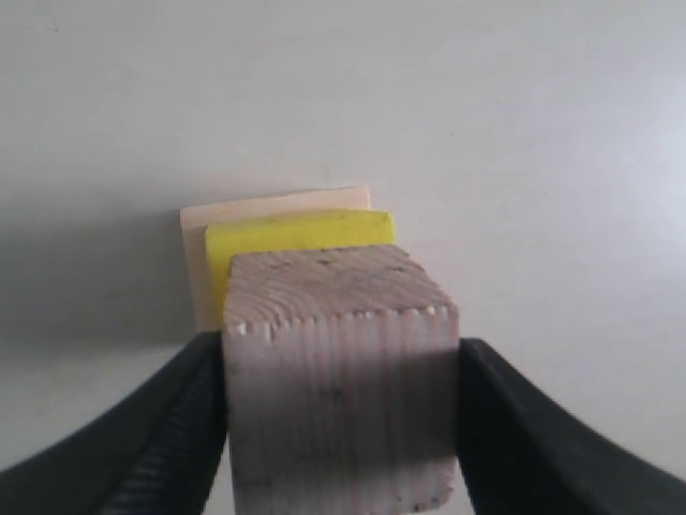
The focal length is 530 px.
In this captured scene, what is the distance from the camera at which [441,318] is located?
0.342 feet

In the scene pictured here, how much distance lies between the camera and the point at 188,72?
286mm

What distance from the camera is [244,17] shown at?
0.956 feet

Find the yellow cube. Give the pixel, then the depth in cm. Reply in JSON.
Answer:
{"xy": [301, 233], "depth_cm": 16.4}

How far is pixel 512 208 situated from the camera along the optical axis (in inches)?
13.30

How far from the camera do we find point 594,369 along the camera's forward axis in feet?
1.178

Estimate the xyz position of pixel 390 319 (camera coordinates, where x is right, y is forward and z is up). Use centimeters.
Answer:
(1.0, 10.3, -1.7)

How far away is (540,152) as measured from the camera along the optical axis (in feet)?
1.117

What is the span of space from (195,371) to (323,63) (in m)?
0.241

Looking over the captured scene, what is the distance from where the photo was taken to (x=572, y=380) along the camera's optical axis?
0.355m

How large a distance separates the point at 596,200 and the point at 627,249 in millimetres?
42

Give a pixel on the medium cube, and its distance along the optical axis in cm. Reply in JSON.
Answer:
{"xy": [338, 376], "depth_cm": 9.5}

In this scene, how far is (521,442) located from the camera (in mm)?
82

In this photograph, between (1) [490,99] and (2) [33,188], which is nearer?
(2) [33,188]

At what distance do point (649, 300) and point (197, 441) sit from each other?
36.0cm

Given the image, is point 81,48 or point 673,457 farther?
point 673,457

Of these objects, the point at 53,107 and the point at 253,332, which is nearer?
the point at 253,332

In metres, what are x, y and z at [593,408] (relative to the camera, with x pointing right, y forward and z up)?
(0.171, 0.361, -0.118)

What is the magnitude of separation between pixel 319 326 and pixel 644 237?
13.28 inches
